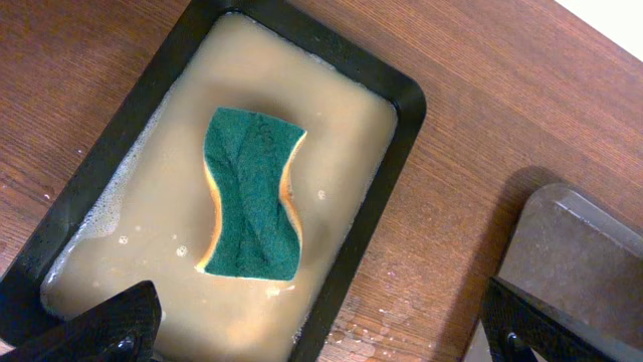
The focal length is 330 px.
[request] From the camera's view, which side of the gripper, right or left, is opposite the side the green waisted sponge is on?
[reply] right
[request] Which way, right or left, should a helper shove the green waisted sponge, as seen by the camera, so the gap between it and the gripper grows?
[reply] left
